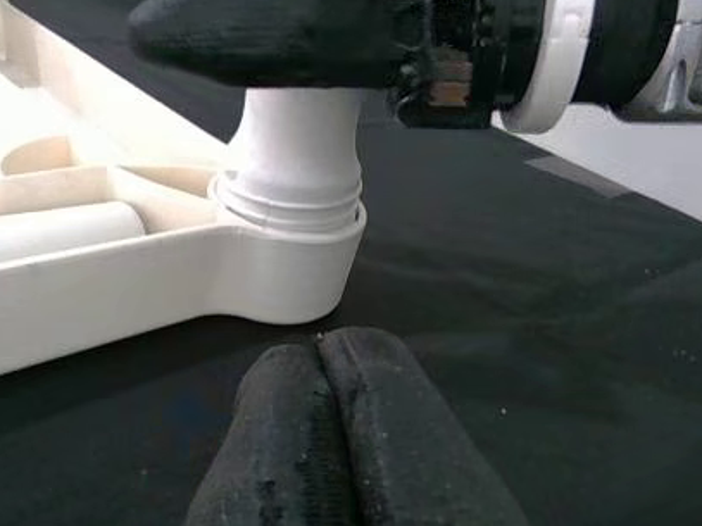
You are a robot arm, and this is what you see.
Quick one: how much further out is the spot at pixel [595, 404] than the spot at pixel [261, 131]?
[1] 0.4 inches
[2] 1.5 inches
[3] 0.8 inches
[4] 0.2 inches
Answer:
2
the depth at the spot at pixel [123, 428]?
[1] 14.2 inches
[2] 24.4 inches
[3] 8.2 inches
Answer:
3
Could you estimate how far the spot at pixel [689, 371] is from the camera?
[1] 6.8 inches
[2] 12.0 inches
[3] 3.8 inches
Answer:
2
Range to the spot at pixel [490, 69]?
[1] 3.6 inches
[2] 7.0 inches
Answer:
2
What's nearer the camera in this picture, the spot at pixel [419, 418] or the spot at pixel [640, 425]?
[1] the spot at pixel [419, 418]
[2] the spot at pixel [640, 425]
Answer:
1
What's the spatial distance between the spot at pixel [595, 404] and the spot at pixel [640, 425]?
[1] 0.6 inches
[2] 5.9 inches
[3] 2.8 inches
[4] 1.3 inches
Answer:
1
